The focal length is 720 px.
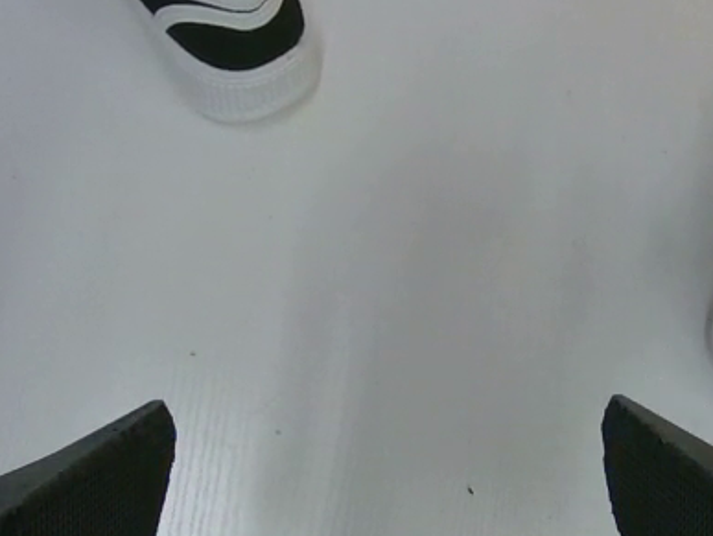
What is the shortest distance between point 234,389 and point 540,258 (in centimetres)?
18.5

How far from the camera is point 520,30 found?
44.3 centimetres

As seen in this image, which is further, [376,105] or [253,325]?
[376,105]

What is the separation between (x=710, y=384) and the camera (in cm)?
40.0

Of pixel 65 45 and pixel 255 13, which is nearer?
pixel 255 13

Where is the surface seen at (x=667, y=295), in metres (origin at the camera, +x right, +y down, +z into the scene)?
(0.181, 0.016, 0.410)

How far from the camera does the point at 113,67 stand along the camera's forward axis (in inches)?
16.27

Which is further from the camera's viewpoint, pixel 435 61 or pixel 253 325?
pixel 435 61

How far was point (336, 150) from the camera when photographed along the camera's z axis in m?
0.413

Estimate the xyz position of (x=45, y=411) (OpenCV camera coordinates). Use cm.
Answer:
(-15.7, 7.3, 36.6)

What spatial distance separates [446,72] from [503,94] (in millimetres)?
36

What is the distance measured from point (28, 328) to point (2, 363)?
21 millimetres

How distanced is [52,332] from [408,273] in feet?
0.619

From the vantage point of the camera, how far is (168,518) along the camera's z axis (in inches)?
14.10

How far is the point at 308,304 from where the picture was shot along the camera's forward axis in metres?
0.390

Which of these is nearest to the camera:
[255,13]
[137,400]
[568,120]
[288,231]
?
[255,13]

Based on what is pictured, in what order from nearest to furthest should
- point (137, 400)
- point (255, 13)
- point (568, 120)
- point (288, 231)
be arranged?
point (255, 13)
point (137, 400)
point (288, 231)
point (568, 120)

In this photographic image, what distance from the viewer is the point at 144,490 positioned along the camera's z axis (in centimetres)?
13.1

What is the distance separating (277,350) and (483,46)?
218 mm

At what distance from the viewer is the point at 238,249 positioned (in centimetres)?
39.5

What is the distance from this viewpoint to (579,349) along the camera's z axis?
0.398m

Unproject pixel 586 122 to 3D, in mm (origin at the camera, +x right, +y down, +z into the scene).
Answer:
(138, -87, 432)

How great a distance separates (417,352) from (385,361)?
0.018 metres
